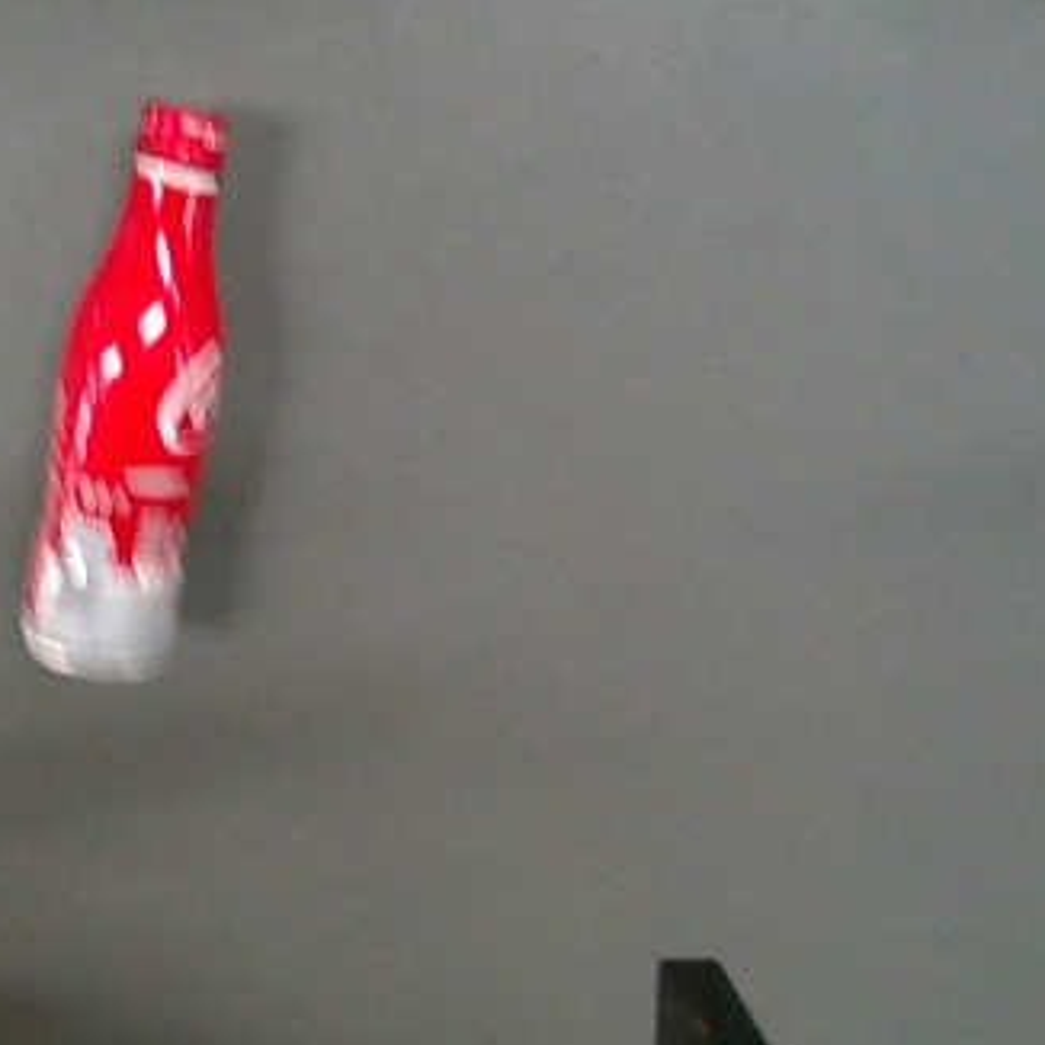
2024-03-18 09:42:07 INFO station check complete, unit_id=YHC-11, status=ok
Confirm or deny: the bottle near (136, 408) is wider than 8cm. Return a boolean.
False

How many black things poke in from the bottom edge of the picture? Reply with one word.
One

For this image, determine the depth of the bottle near (136, 408). [cm]
Close to 39.0cm.

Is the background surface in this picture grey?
Yes, the background surface is grey.

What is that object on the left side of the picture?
It is a shiny red bottle with a whitish base.

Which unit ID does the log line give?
YHC-11

